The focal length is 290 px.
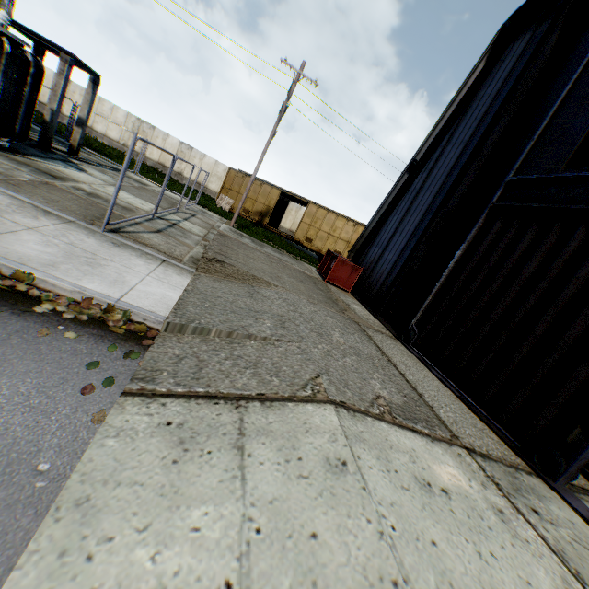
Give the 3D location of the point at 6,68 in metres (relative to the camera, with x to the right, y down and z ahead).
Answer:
(-7.44, -5.85, 7.62)

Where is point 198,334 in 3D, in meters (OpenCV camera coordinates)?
(-1.48, 0.61, 4.52)

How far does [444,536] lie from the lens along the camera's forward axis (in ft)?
7.98

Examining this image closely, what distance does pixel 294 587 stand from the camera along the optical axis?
5.82 feet

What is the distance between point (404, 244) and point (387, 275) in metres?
1.30

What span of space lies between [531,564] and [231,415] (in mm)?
3029

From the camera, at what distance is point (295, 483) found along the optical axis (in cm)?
243

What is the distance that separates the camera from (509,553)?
2.62 meters

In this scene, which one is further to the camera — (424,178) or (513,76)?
(424,178)

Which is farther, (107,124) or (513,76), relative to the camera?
(107,124)

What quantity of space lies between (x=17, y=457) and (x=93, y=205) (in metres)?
7.66

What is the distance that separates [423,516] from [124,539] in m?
2.31

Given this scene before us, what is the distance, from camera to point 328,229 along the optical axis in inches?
938

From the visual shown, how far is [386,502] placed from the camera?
247cm

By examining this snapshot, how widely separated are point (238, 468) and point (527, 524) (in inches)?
128

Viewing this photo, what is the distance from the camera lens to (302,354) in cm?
449

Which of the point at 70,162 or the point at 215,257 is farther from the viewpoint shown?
the point at 70,162

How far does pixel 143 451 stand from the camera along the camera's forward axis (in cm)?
247

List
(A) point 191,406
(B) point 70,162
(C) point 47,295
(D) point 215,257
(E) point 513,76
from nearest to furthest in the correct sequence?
(A) point 191,406, (C) point 47,295, (D) point 215,257, (E) point 513,76, (B) point 70,162

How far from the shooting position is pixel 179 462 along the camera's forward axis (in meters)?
2.43

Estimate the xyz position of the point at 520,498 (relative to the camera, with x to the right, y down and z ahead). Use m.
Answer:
(2.78, 2.51, 3.62)

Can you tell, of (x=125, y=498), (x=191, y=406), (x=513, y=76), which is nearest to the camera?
(x=125, y=498)

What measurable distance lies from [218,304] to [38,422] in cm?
330
